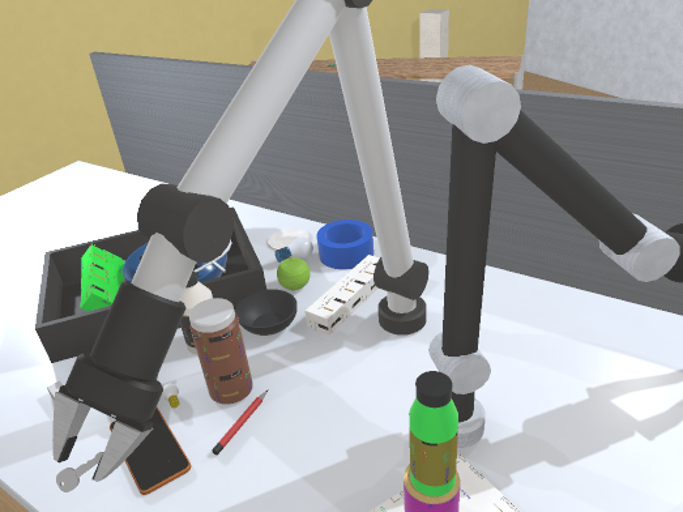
Given the pen at x=238, y=423 and the bulb at x=295, y=250, return the one farther from the camera.
=> The bulb
Given the phone at x=157, y=457 and the surface at x=259, y=349, return the one farther from the camera.
=> The surface at x=259, y=349
Given the surface at x=461, y=370 and the surface at x=286, y=80, return the one farther from the camera.
=> The surface at x=461, y=370
Given the surface at x=90, y=280 and the surface at x=328, y=139, return the one farther from the camera.
=> The surface at x=328, y=139
What's the depth of the surface at x=227, y=368 in this frame?
=> ~0.810 m
